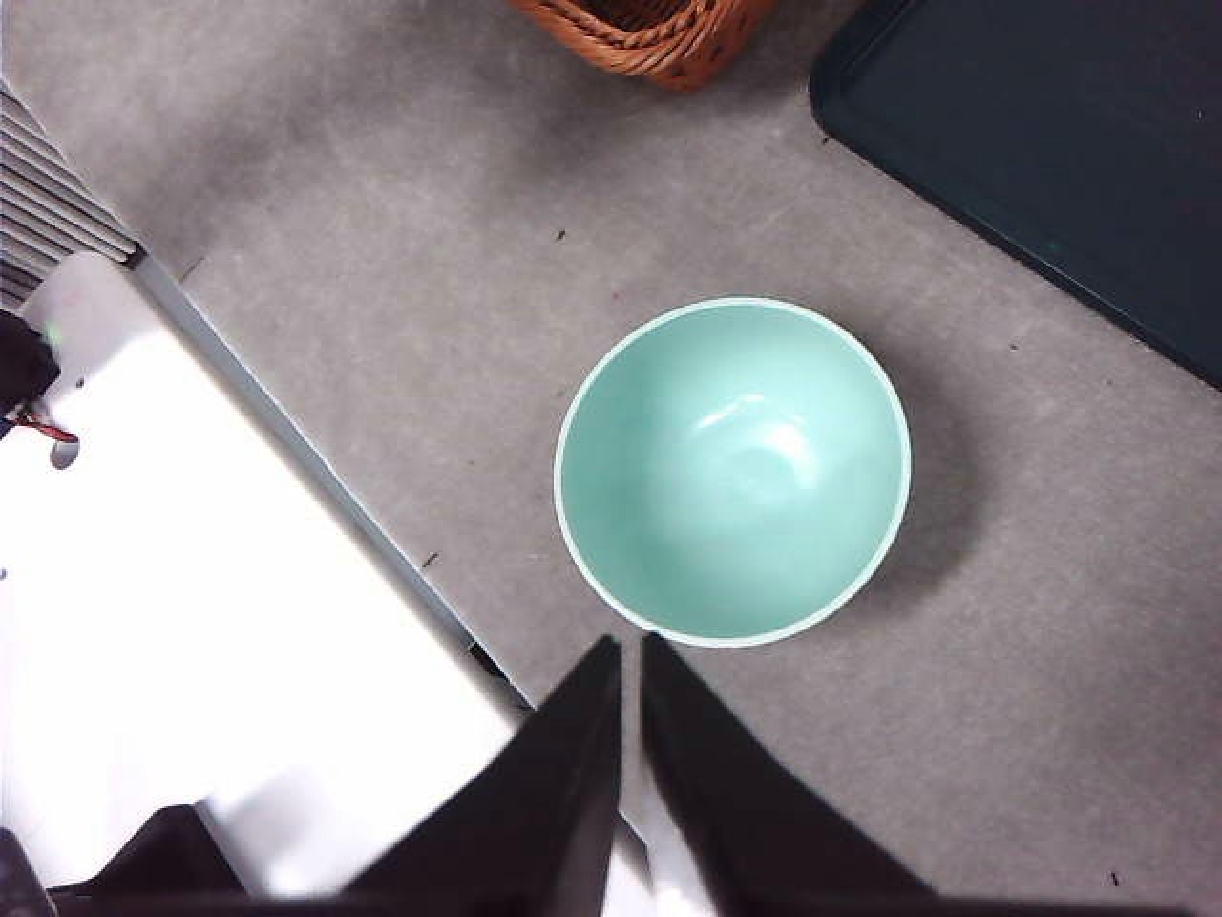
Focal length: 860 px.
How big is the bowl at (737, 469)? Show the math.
Real span ≈ 12.2 cm
Edge pixels: (554, 472), (911, 472)
Apparent span = 911 - 554 = 357 px
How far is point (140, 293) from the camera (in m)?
0.46
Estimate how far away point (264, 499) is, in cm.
40.3
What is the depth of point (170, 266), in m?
0.47
